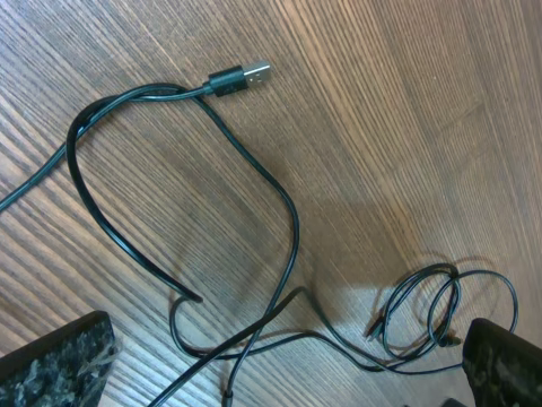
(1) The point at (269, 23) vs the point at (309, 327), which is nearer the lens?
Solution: point at (269, 23)
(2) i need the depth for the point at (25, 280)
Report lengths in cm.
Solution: 19.4
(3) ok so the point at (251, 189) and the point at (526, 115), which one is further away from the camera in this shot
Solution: point at (526, 115)
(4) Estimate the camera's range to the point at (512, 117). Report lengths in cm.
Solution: 25.8
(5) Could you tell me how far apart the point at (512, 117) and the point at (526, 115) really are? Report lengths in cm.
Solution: 1.6
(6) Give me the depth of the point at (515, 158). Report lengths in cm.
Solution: 27.6
